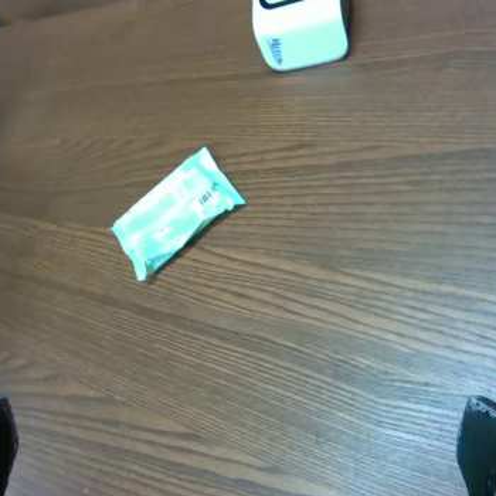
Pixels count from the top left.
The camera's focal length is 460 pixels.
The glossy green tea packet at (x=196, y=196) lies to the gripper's left.
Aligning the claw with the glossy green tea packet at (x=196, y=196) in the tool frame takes 0.040 metres left and 0.068 metres down.
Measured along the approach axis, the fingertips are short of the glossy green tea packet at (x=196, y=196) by 0.367 metres.
